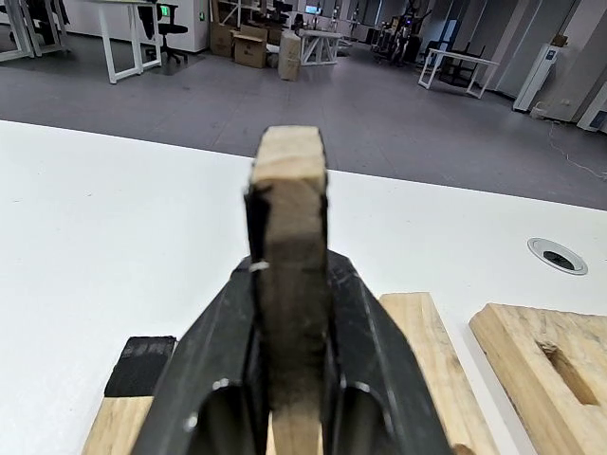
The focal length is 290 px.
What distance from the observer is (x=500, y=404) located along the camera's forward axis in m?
0.169

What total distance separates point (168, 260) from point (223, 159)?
0.596 ft

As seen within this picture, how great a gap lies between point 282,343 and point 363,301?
2.1 centimetres

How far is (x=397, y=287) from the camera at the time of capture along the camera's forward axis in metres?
0.233

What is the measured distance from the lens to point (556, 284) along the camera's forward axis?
27.2 cm

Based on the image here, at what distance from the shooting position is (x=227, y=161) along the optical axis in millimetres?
355

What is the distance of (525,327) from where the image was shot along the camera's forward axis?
0.186 meters

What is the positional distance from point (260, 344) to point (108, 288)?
17.4cm

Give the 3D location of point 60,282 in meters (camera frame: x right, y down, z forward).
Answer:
(-0.159, 0.025, 0.187)

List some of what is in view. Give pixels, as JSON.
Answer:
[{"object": "crossbar", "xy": [290, 218]}]

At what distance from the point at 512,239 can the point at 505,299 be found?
115 millimetres

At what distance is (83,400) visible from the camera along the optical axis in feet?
0.451

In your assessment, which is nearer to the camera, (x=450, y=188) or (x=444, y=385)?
(x=444, y=385)

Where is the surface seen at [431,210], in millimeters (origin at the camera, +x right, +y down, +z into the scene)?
(152, -39, 346)

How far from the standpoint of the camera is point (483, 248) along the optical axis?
0.301 metres

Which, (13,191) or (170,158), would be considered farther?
(170,158)

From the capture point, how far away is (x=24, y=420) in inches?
4.95

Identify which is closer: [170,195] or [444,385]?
[444,385]
